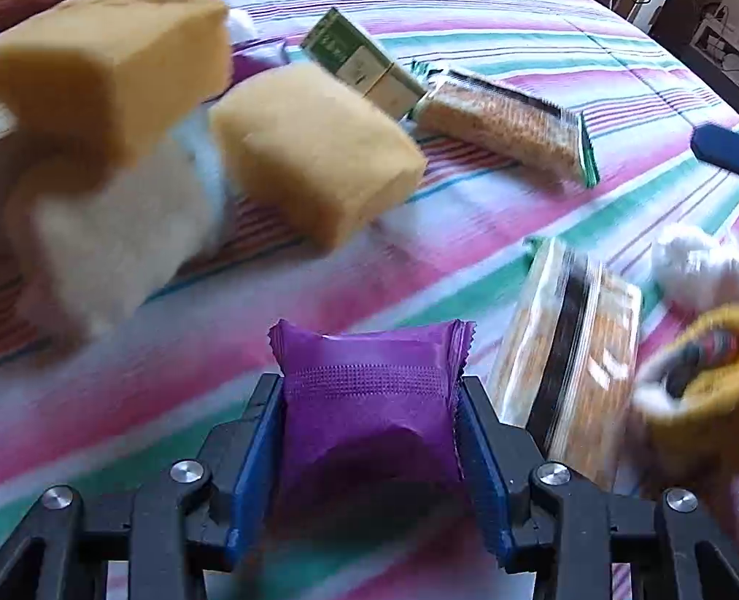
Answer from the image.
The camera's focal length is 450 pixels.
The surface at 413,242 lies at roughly 17.6 cm from the camera.
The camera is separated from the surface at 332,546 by 11.1 cm.
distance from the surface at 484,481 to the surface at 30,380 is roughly 13.5 cm
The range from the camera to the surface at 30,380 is 11.2 cm.
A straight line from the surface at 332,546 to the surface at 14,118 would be 15.5 cm long.
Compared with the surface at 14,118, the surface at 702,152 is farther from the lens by 3.7 cm.
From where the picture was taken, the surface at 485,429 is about 9.1 cm away.
